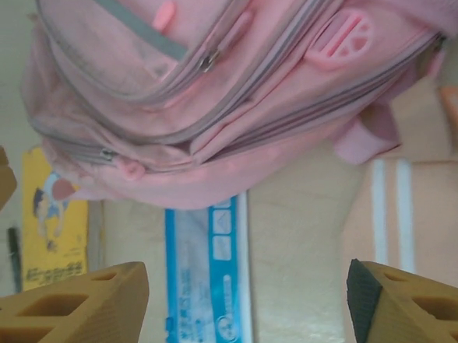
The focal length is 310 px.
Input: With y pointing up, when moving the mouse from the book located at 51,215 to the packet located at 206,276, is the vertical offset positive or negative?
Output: negative
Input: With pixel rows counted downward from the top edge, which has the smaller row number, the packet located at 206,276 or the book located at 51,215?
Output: the book
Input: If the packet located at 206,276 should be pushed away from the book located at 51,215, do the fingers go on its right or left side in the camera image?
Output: left
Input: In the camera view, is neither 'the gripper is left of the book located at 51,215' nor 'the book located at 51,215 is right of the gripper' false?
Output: no
